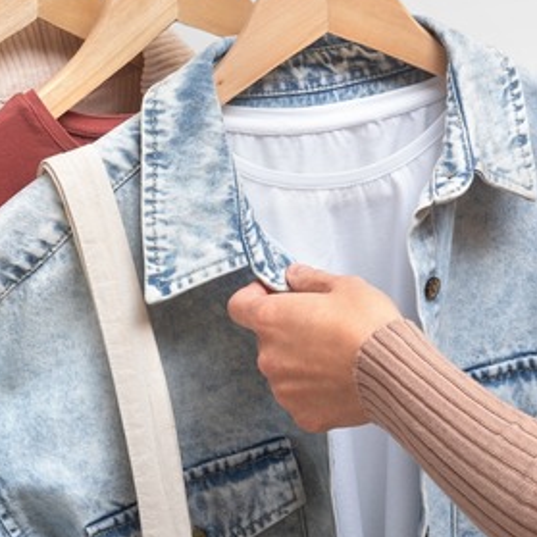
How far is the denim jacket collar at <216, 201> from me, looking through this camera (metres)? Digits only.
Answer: 1.86
